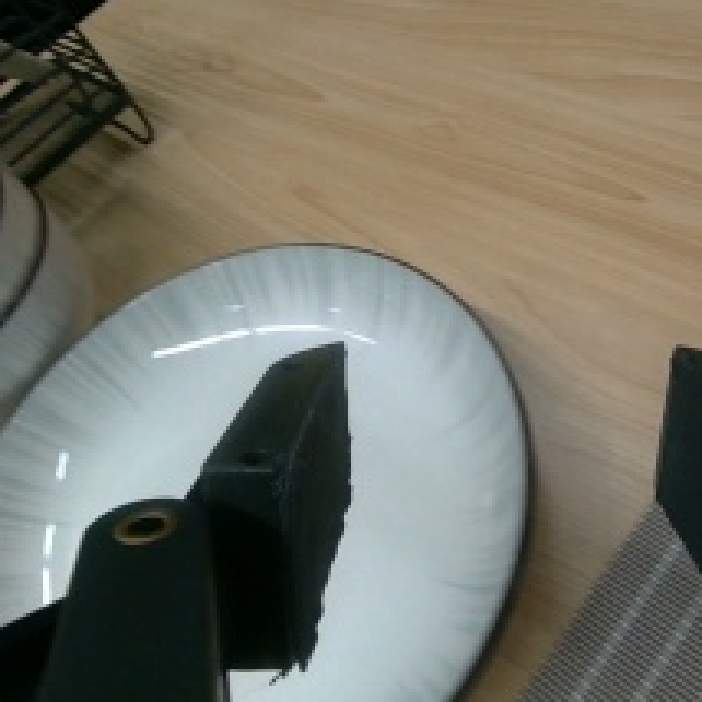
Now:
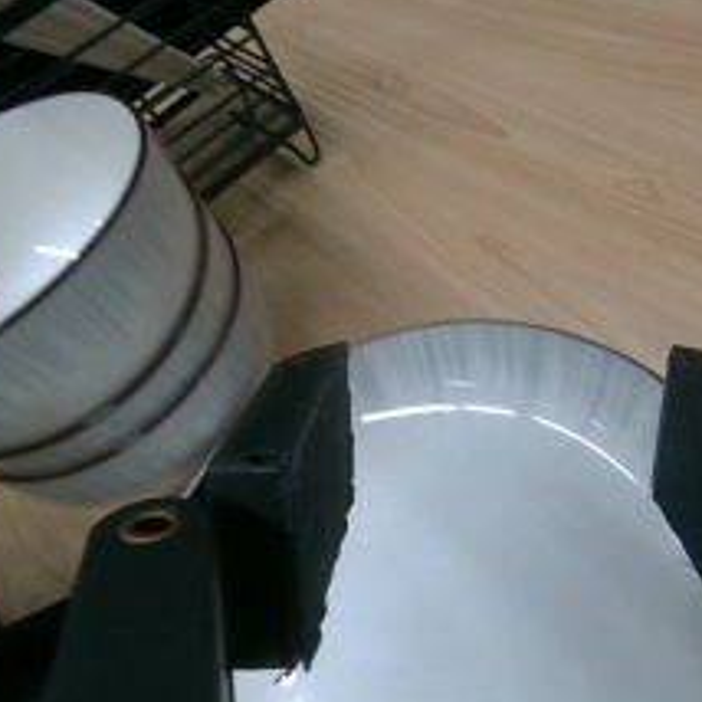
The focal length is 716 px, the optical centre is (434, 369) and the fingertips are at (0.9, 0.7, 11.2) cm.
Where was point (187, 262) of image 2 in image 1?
out of view
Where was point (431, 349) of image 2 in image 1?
[234, 279]
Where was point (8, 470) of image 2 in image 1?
out of view
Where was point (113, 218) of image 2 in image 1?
out of view
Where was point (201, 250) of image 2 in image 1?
out of view
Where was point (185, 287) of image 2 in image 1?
out of view
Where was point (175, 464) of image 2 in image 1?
out of view
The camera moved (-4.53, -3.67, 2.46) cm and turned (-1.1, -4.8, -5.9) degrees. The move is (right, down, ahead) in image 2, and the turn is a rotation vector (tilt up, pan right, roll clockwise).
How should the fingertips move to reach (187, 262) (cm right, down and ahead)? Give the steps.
Same point in image 1: out of view, so can't triangulate
Estimated depth ~ 20.3 cm
Right of the camera = (x - centre x) * depth / focal length = (187 - 434) * 20.3 / 716 = -7.0 cm
Down from the camera = (y - centre y) * depth / focal length = (262 - 369) * 20.3 / 716 = -3.0 cm
Offset = (right, down, depth) - fingertips = (-7.0, -3.0, 20.3) - (0.9, 0.7, 11.2) = (-7.9, -3.7, 9.1) cm
Between the fingers? no
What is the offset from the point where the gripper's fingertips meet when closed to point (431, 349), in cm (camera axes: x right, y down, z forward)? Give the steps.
Same point in image 1: (234, 279)
Lens distortion: small
Without the rotation = (234, 279) rotated by (1.1, 4.8, 5.9) degrees = (308, 250)
Disparity in x = 308 - 431 = -123 px
Pixels from centre = 308 - 434 = -126 px
Depth = (focal length * move right - pixels from centre * move ahead) / disparity = (716 * (-4.53) - (-126) * 2.46) / (-123) = (-3243.48 - (-309.96)) / (-123) = -2933.52 / (-123) = 23.8 cm
Right of the camera = (x - centre x) * depth / focal length = (431 - 434) * 23.8 / 716 = -0.1 cm
Down from the camera = (y - centre y) * depth / focal length = (349 - 369) * 23.8 / 716 = -0.7 cm
Offset = (right, down, depth) - fingertips = (-0.1, -0.7, 23.8) - (0.9, 0.7, 11.2) = (-1.0, -1.4, 12.6) cm
Between the fingers? no
